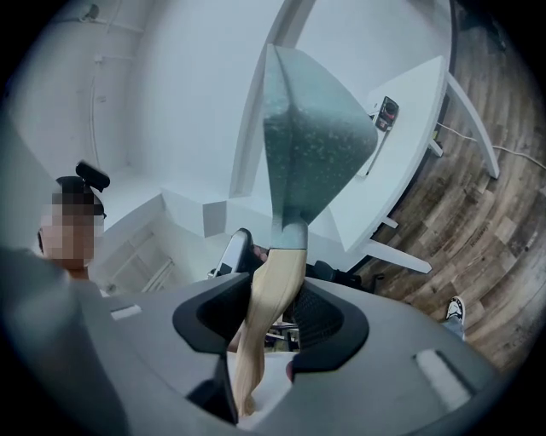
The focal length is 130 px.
How far are pixel 197,233 and pixel 182,152 from each other? [m]
=> 0.755 m
Order pixel 267,320 and pixel 182,152 by distance to the camera: which is closest?
=> pixel 267,320
Based on this photo, what's the distance between pixel 275,308 and pixel 302,237? [m]
=> 0.052 m
I'm wondering how far pixel 325,215 is from pixel 309,306. [m]
=> 1.035 m
Along the viewing direction, how far away is pixel 275,308? [m]
=> 0.075 m
please estimate depth for pixel 302,237
[m]
=> 0.080 m
How far away from the viewer does pixel 309,306 sit? [m]
=> 0.070 m
